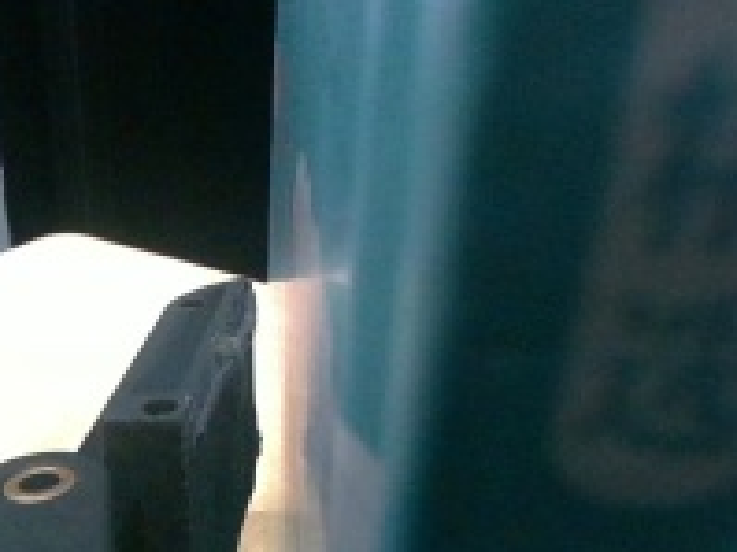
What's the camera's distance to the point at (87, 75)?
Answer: The point at (87, 75) has a depth from the camera of 4.3 ft.
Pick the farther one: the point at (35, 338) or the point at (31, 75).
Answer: Between the point at (31, 75) and the point at (35, 338), the one that lies farther from the camera is the point at (31, 75).
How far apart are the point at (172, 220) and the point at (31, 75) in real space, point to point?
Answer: In the real scene, the point at (172, 220) and the point at (31, 75) are separated by 1.1 ft, point to point.
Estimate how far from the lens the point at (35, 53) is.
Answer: The point at (35, 53) has a depth from the camera of 4.3 ft.
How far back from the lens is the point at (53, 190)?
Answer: Relative to the camera, the point at (53, 190) sits at a depth of 4.6 ft.
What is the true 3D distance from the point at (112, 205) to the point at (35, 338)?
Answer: The actual distance between the point at (112, 205) and the point at (35, 338) is close to 3.2 ft.
